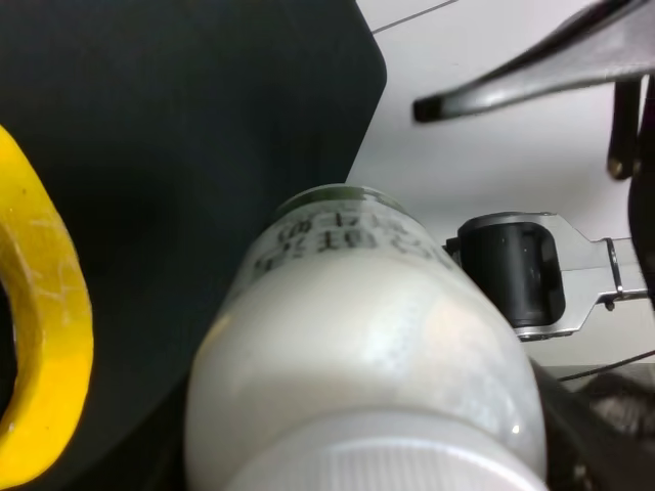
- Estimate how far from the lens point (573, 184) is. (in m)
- around 0.711 m
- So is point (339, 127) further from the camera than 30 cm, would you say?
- yes
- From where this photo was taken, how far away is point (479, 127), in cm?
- around 70.1 cm
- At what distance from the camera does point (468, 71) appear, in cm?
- around 66.3 cm
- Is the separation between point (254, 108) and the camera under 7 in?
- no
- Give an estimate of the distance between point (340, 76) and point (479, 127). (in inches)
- around 8.0 in
